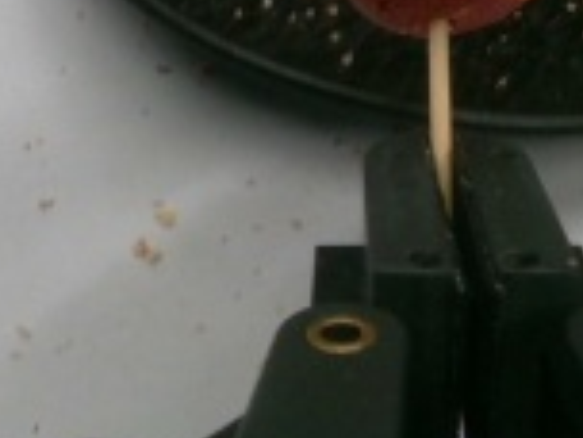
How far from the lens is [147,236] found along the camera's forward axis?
15.8cm

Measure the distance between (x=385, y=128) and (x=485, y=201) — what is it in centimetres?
9.4

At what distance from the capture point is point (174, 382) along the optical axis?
0.142 meters

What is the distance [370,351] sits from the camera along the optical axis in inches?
2.62

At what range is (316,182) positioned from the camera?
166 mm

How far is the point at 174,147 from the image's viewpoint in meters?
0.170

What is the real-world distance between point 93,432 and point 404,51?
91mm

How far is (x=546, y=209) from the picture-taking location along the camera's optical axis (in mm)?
81

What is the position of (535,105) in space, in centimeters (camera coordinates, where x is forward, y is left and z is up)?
(15.1, -4.5, 2.1)

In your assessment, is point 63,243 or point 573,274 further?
point 63,243

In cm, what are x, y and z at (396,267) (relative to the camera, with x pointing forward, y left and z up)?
(7.5, -1.0, -0.4)

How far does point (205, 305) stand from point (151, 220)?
21 millimetres

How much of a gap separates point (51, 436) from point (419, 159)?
0.261 ft

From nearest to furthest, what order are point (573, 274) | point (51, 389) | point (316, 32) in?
point (573, 274) < point (51, 389) < point (316, 32)

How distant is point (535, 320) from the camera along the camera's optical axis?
7.1 centimetres

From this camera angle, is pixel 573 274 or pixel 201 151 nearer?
pixel 573 274

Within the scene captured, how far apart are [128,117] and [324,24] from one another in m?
0.044

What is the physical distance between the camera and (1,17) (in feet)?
0.617

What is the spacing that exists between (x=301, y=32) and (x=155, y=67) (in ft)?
0.119

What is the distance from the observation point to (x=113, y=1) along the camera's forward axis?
0.192 meters

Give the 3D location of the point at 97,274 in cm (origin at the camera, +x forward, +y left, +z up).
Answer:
(15.3, 3.4, -1.0)

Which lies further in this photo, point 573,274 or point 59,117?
point 59,117

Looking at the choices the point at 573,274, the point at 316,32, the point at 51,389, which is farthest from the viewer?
the point at 316,32
